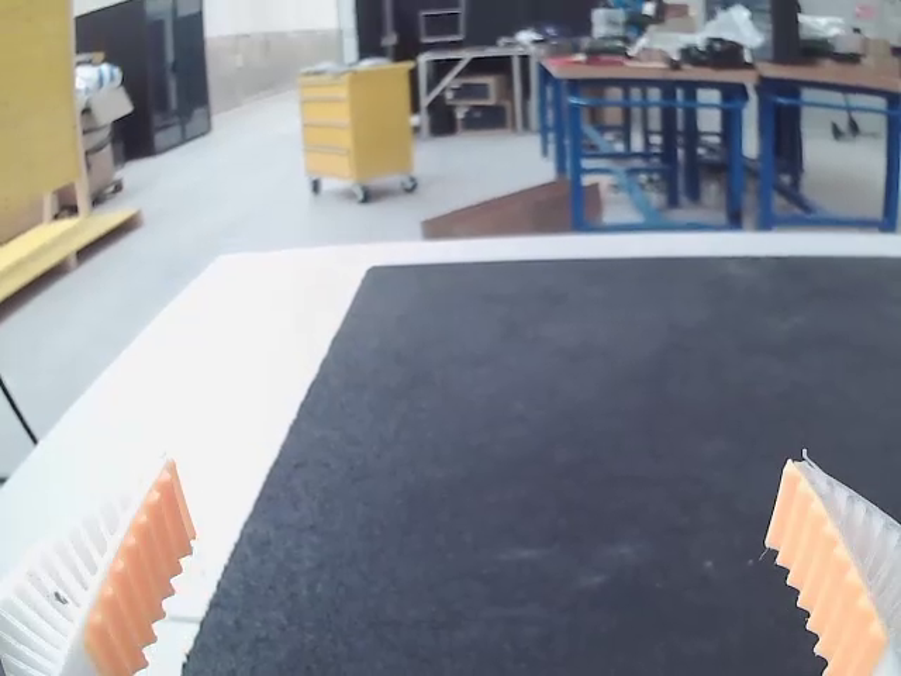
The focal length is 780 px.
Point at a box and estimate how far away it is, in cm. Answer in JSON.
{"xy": [470, 90], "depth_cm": 763.6}
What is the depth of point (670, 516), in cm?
46.5
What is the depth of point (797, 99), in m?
3.03
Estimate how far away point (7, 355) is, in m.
2.97
